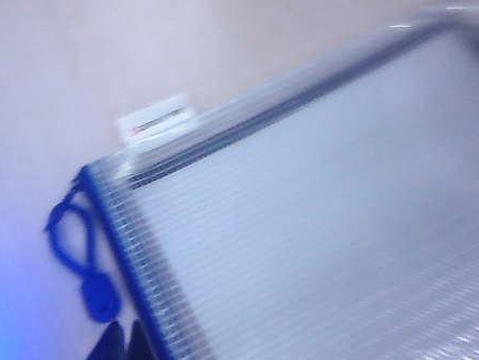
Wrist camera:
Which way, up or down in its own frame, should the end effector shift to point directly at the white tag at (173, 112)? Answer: Down.
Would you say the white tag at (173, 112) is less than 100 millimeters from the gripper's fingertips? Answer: No.
